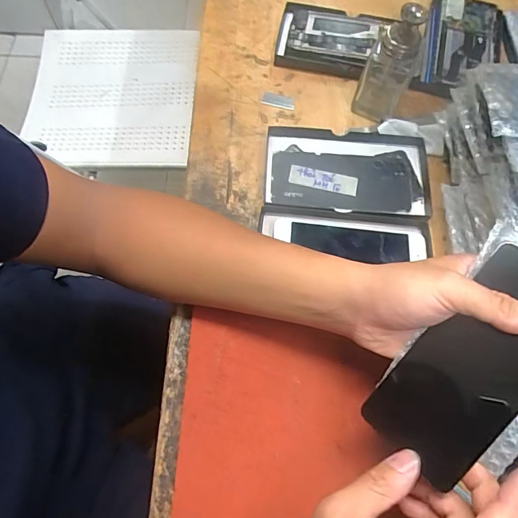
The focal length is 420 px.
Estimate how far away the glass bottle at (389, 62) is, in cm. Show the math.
Endpoints: (416, 3), (369, 120)
Physical size ~ 13.9 cm
Size in the image = sqrt((416 - 369)**2 + (120 - 3)**2) = 126 px
Distance = focal length * physical size / size in the image = 420 * 13.9 / 126 = 46.3 cm
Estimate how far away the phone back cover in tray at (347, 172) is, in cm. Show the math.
Endpoints: (265, 166), (428, 177)
Physical size ~ 18.2 cm
Size in the image = sqrt((428 - 265)**2 + (177 - 166)**2) = 163 px
Distance = focal length * physical size / size in the image = 420 * 18.2 / 163 = 46.9 cm
